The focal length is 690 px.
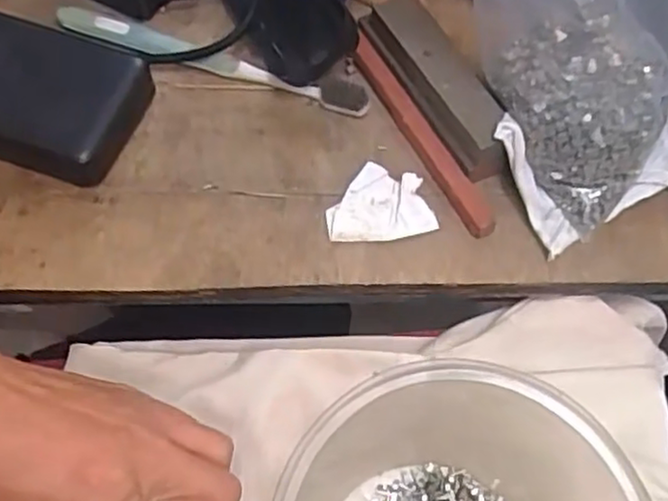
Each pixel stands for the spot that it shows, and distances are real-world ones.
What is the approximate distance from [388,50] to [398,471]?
0.730 feet

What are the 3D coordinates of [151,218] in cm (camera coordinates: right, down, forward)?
(-9.0, -1.6, 35.0)

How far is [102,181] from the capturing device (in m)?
0.361

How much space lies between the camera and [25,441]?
25.3 centimetres

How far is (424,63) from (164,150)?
0.473 feet

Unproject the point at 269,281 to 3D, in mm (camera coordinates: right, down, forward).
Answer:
(-31, 15, 336)

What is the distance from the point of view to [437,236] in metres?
0.351

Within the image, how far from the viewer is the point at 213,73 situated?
39.6 centimetres

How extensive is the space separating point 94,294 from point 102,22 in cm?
16.3

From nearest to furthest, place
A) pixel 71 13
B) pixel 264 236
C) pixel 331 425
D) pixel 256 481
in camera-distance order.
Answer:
pixel 331 425 → pixel 256 481 → pixel 264 236 → pixel 71 13

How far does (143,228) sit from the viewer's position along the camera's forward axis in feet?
1.137

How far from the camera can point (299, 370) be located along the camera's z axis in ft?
1.097

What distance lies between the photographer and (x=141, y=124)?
38.3cm

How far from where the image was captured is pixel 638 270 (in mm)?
340

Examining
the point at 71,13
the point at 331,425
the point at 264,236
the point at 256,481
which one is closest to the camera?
the point at 331,425

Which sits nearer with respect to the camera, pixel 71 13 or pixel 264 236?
pixel 264 236

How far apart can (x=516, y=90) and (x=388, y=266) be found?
0.351 ft

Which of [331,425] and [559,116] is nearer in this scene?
[331,425]

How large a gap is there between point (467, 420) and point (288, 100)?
0.199m

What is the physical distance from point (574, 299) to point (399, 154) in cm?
12.0

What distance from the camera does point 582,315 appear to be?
361mm

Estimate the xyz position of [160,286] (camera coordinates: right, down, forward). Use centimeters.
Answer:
(-8.2, 1.8, 33.3)

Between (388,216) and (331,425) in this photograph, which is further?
(388,216)
